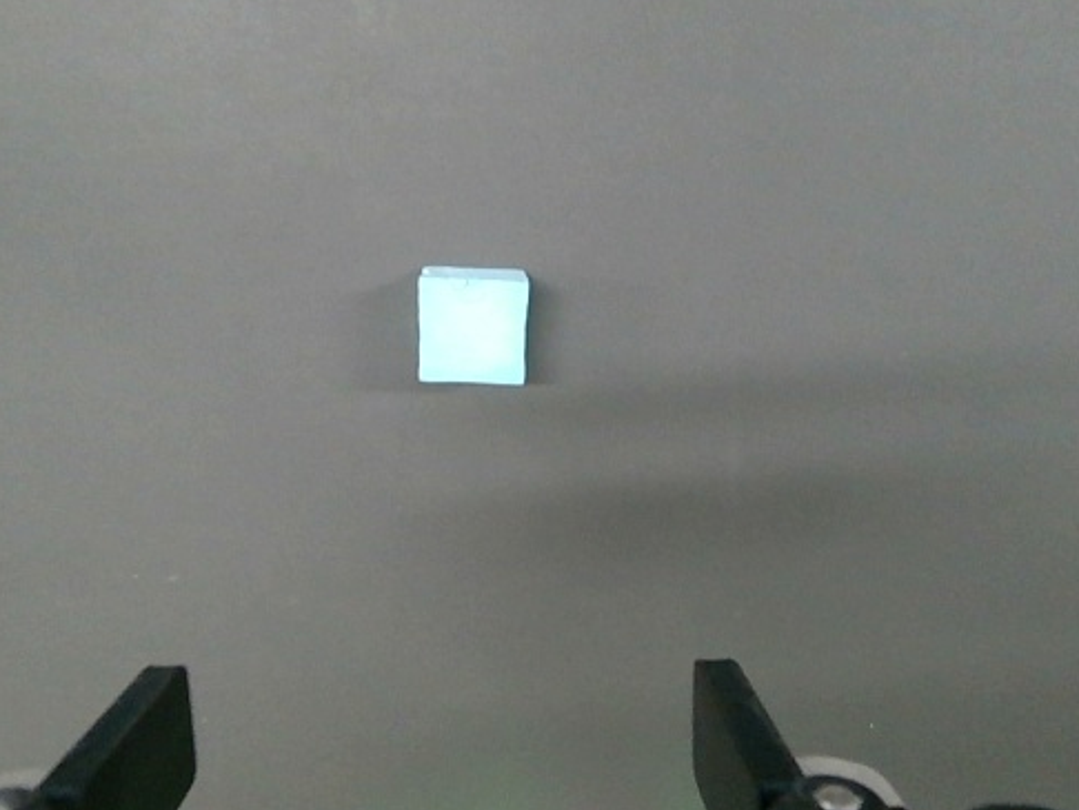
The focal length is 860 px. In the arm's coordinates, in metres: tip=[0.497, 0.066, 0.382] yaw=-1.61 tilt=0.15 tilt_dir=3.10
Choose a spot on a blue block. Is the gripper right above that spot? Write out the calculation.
Blue block: pixel (471, 329)
Where the gripper would land: (481, 365)
Error right in the image ≈ -0.005 m
Error up in the image ≈ 0.021 m
Image right, in the arm's axes = (cos(yaw), sin(yaw)) = (cos(-1.61), sin(-1.61)) = (-0.039, -0.999)
Image up, in the arm's axes = (-sin(yaw), cos(yaw)) = (0.999, -0.039)
Move = error right × image right + error up × image up = -0.005 × (-0.039, -0.999) + 0.021 × (0.999, -0.039) = (0.021, 0.004) m
Target = tip + move = (0.497, 0.066) + (0.021, 0.004) = (0.518, 0.070) m
Distance to move = √(0.021² + 0.004²) = 0.021 m
Lined up (within 0.02 m)? 0.021 ≥ 0.02, so no
